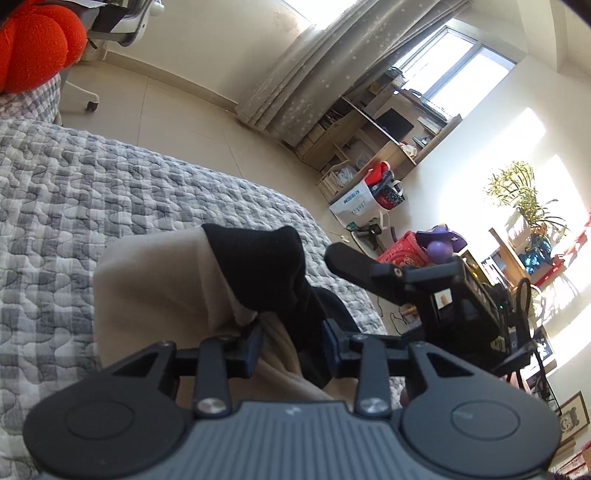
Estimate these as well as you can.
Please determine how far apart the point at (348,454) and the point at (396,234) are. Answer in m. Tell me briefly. I'd say 2.08 meters.
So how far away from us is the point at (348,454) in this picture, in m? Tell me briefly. Close to 0.04 meters.
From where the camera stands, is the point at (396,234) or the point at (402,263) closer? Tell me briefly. The point at (402,263) is nearer.
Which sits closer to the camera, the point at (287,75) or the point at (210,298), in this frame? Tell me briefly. The point at (210,298) is closer.
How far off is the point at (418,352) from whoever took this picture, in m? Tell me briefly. The camera is 0.08 meters from the point at (418,352).
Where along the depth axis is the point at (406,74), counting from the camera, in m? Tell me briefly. The depth is 2.15 meters.
